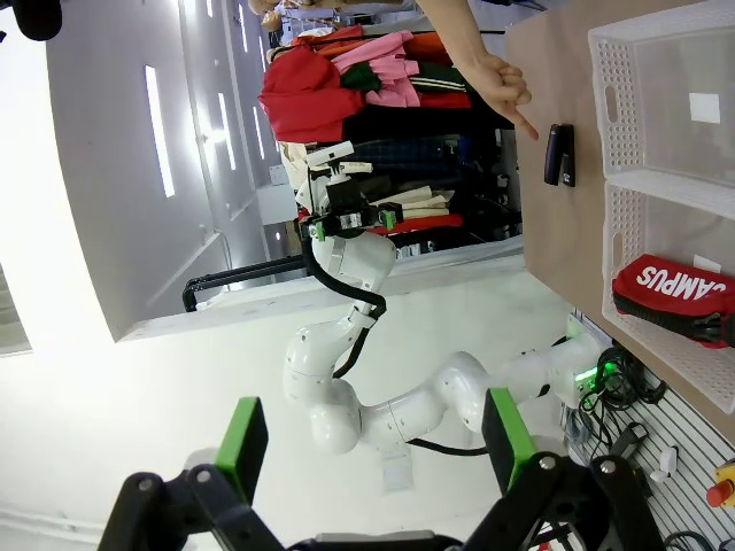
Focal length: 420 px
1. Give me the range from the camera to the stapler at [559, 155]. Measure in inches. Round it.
About 27 inches.
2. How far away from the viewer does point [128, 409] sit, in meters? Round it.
About 2.02 meters.
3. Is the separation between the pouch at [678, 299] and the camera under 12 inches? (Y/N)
N.
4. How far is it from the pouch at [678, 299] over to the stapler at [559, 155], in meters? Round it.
About 0.37 meters.
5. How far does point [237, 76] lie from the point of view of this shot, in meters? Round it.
About 5.17 meters.
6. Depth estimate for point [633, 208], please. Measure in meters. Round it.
About 0.52 meters.
